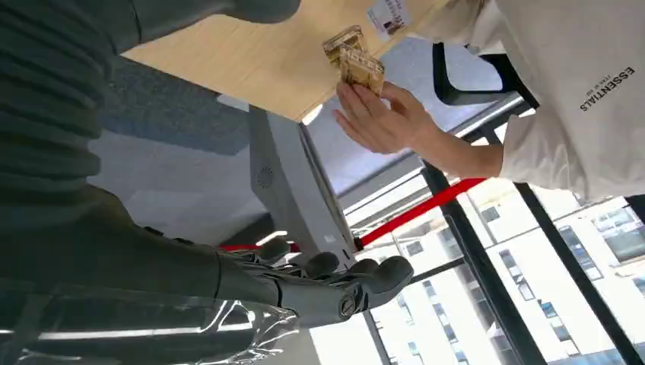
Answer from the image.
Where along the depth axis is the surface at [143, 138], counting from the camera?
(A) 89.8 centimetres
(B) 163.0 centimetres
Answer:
(B) 163.0 centimetres
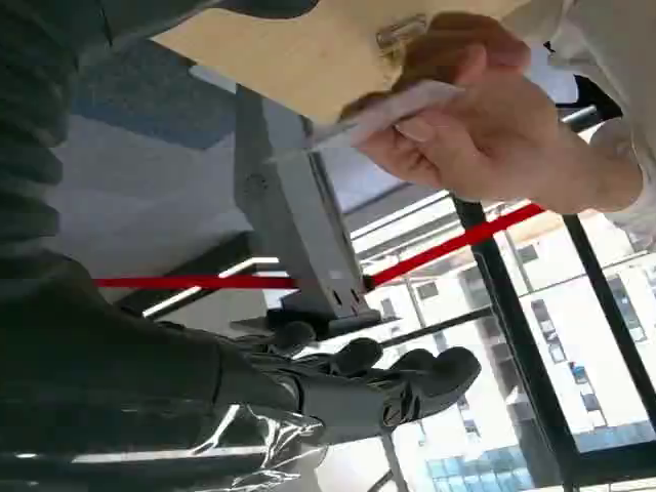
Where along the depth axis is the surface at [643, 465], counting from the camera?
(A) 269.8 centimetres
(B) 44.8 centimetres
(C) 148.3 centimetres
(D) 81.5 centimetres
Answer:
(A) 269.8 centimetres
